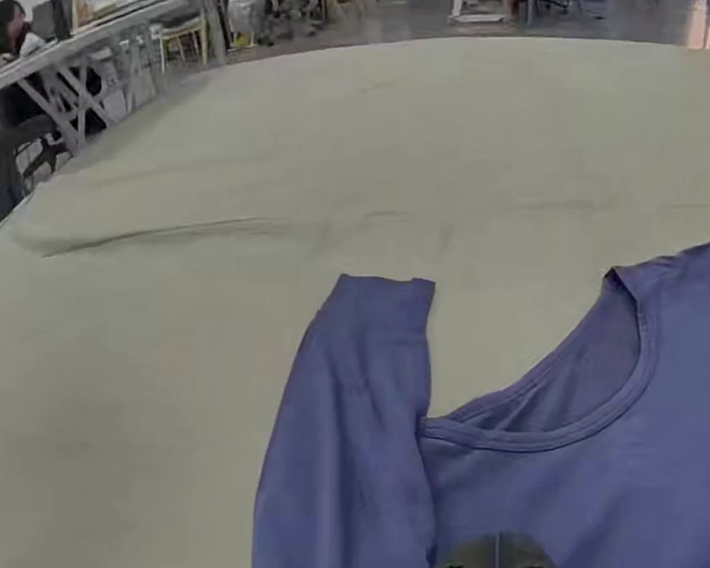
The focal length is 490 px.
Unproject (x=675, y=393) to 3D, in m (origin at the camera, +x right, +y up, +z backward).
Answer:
(0.206, -0.071, -0.263)

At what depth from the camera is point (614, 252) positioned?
0.388m

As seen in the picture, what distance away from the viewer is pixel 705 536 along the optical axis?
185mm

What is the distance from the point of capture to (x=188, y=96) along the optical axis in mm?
1162

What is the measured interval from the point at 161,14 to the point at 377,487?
1373mm

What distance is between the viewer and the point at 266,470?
0.984 ft

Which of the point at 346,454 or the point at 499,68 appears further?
the point at 499,68

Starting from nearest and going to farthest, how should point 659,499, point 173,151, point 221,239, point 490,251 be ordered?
point 659,499 < point 490,251 < point 221,239 < point 173,151

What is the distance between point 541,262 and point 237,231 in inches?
12.96

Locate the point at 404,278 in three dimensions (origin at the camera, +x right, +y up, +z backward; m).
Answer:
(0.042, 0.005, -0.418)

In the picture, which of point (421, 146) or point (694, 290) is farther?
point (421, 146)

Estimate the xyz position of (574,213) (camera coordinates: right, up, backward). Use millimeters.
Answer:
(214, 74, -445)

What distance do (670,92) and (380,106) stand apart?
0.513m

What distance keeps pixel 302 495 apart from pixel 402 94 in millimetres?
723

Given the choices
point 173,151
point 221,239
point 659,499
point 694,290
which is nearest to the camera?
point 659,499

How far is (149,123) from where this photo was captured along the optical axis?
1.033 meters

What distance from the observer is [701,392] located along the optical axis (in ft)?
0.843

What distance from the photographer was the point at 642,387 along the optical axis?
0.273 meters

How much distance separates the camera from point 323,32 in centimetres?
445.2

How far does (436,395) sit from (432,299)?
0.317 feet

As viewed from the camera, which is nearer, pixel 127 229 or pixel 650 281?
pixel 650 281

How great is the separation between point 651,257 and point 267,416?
0.345m

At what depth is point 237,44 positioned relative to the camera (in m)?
4.514
